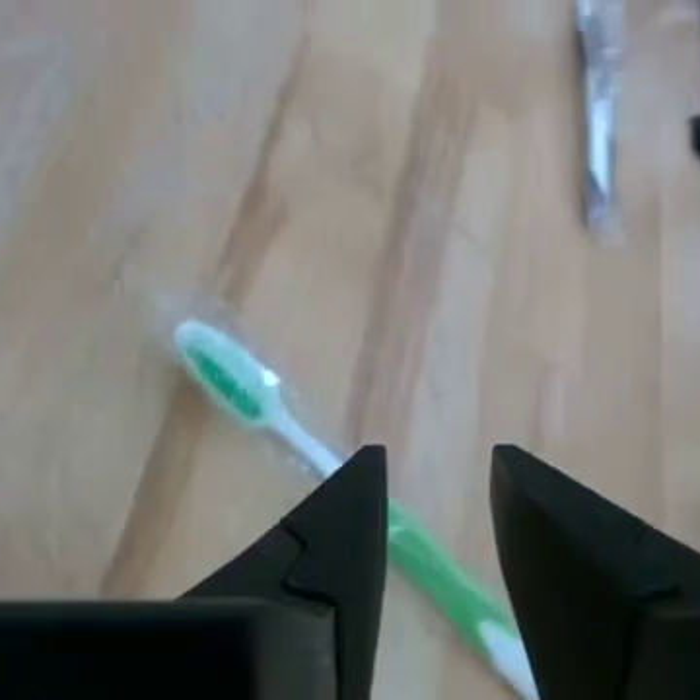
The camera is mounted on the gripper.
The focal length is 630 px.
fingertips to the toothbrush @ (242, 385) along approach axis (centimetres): 4.2
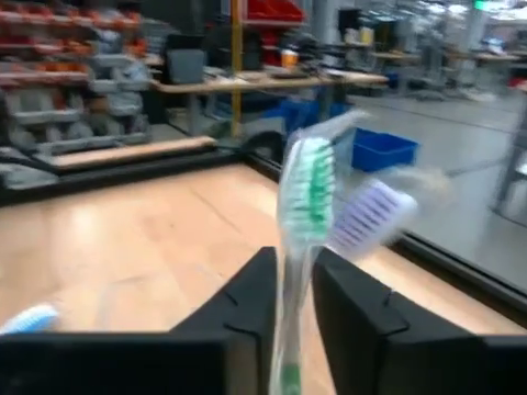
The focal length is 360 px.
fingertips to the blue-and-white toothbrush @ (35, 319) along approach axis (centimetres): 10.9
